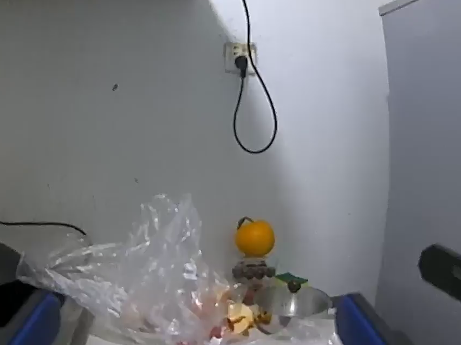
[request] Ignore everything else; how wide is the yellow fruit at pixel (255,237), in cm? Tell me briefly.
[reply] In reality, the yellow fruit at pixel (255,237) is 9.6 centimetres wide.
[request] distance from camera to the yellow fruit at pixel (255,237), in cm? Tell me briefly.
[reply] The distance from the camera to the yellow fruit at pixel (255,237) is 77.6 centimetres.
